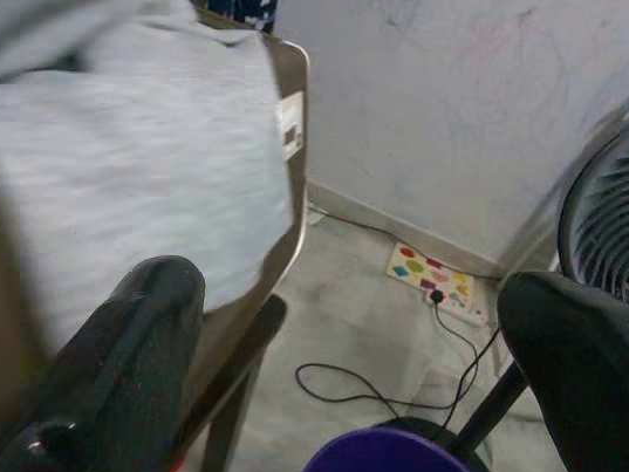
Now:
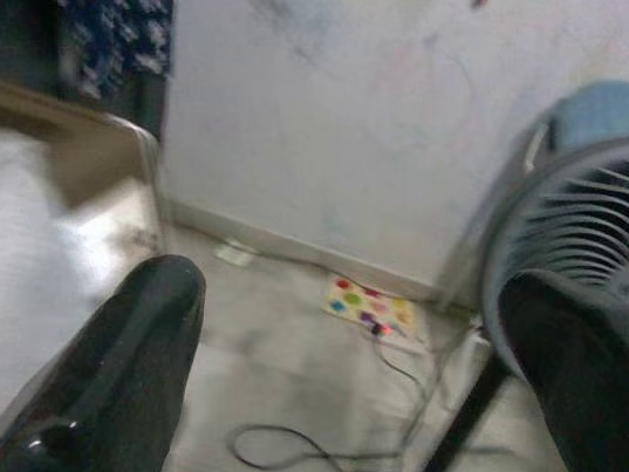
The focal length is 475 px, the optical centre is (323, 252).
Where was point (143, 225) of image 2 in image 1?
[294, 129]
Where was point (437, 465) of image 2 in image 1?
[494, 408]
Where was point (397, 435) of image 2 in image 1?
[449, 391]
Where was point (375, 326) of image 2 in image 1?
[435, 293]
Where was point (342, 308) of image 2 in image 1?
[405, 274]
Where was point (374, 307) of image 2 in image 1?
[435, 276]
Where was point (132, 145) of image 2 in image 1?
[299, 60]
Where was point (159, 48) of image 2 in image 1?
[263, 7]
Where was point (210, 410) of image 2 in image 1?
[280, 345]
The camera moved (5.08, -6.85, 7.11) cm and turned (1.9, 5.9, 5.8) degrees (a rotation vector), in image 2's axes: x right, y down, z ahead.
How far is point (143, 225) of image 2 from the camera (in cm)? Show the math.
Match in image 1: (294, 129)
Lens distortion: small
With the camera's turn undone = (294, 129) rotated by (-1.9, -5.9, -5.8) degrees = (233, 150)
Shift in x = 233 − 143 = 90 px
Pixels from centre = 233 − 323 = -90 px
Depth = (focal length × move right − pixels from centre × move ahead) / shift = (475 × 5.08 − (-90) × 7.11) / 90 = (2413 − (-639.9)) / 90 = 3052.9 / 90 = 33.9 cm
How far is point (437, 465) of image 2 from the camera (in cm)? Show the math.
Match in image 1: (494, 408)
Lens distortion: small
With the camera's turn undone = (494, 408) rotated by (-1.9, -5.9, -5.8) degrees = (457, 405)
Shift in y = 405 − 465 = -60 px
Pixels from centre = 405 − 252 = 153 px
Depth = (focal length × move down − pixels from centre × move ahead) / shift = (475 × (-6.85) − 153 × 7.11) / (-60) = (-3253.75 − 1087.83) / (-60) = -4341.58 / (-60) = 72.4 cm
